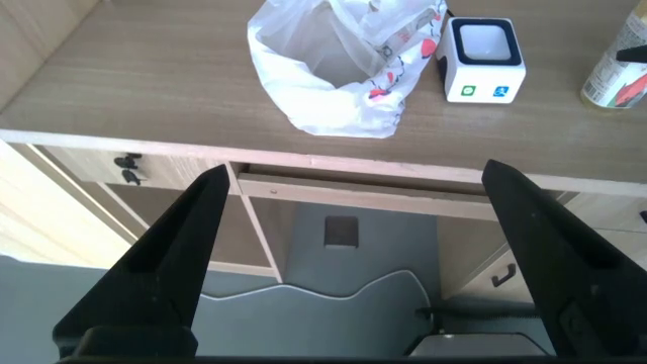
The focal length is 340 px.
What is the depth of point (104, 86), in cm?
50.0
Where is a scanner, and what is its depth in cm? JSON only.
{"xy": [485, 61], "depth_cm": 44.2}
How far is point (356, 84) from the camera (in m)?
0.394
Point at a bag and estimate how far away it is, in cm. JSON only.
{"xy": [339, 66], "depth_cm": 51.4}
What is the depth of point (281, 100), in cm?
43.7
